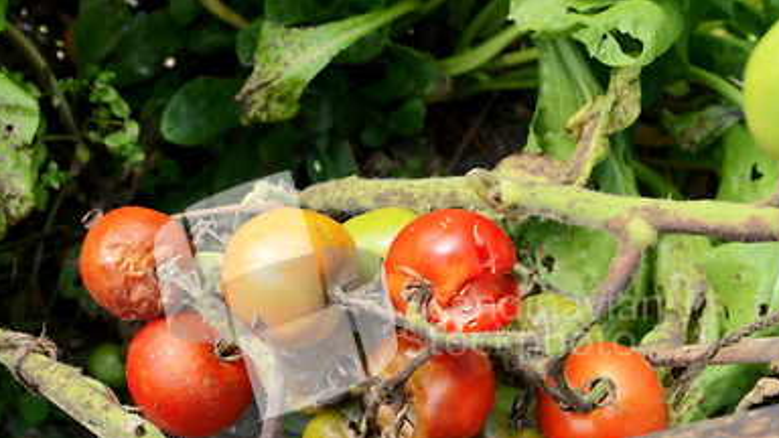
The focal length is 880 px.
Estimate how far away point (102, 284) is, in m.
0.27
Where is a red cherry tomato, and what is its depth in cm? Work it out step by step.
Position in the image: (457, 270)
Endpoints: (398, 234), (516, 311)
Size in pixels = √((516 - 398)² + (311 - 234)²) = 141 px
Actual size ≈ 3.9 cm
Depth = focal length × actual size / size in pixels = 880 × 3.9 / 141 = 24.3 cm
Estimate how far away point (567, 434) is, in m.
0.27
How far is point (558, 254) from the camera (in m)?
0.35
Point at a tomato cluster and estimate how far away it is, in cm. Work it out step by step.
Position in the image: (394, 372)
Endpoints: (84, 274), (662, 426)
Size in pixels = √((662 - 84)² + (426 - 274)²) = 598 px
Actual size ≈ 17.4 cm
Depth = focal length × actual size / size in pixels = 880 × 17.4 / 598 = 25.6 cm
